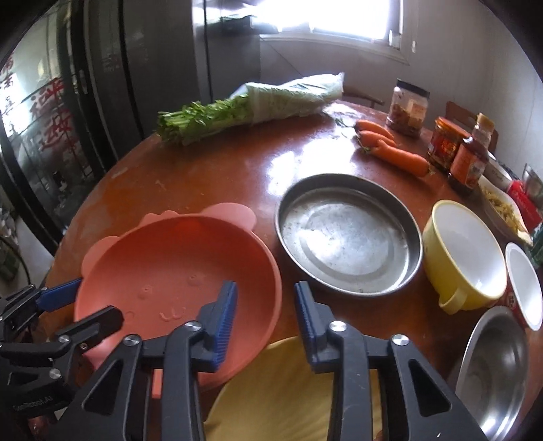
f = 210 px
how far away is the round metal pan seen at (345,237) from the yellow fluted plate seen at (281,383)
Reply in plain English.
The distance of the yellow fluted plate seen at (281,383) from the round metal pan seen at (345,237) is about 0.136m.
The round metal pan seen at (345,237) or the spot at pixel (287,306): which one is nearer the camera? Reply in plain English.
Comparing the round metal pan seen at (345,237) with the spot at pixel (287,306), the nearer to the camera is the spot at pixel (287,306).
Is the yellow fluted plate seen at (281,383) less than 0.06m away from where the picture was taken? Answer yes or no.
no
For the spot at pixel (163,238) and the spot at pixel (126,144), whose distance to the camera is larger? Reply in plain English.
As for the spot at pixel (163,238) and the spot at pixel (126,144), the farther away is the spot at pixel (126,144).
Guess how far the salmon-pink plate seen at (169,257) is from the lens. Reply in plain English.
The salmon-pink plate seen at (169,257) is at a depth of 0.160m.
Of the spot at pixel (277,193) and the spot at pixel (175,121), which sits deeper in the scene? Reply in plain English.
Of the spot at pixel (277,193) and the spot at pixel (175,121), the one farther from the camera is the spot at pixel (175,121).
The spot at pixel (136,300) or the spot at pixel (311,105), farther from camera? Reply in plain English.
Between the spot at pixel (136,300) and the spot at pixel (311,105), the one lying at greater depth is the spot at pixel (311,105).
Calculate the distance from the spot at pixel (126,144) to the spot at pixel (175,121). Reply in plain English.
A string stretched from the spot at pixel (126,144) to the spot at pixel (175,121) would measure 1.205m.
